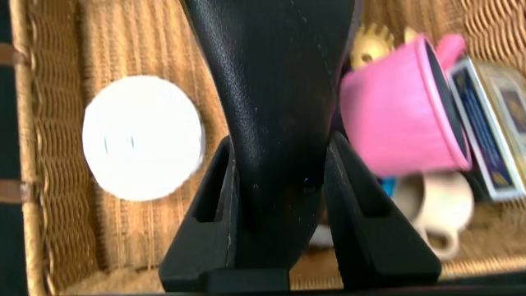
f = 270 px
What's the minimum gripper opening that fits around the white round lid?
a) 20.1 cm b) 9.9 cm c) 40.7 cm
b

Depth reading at the white round lid?
a) 41.7 cm b) 12.8 cm c) 23.1 cm
c

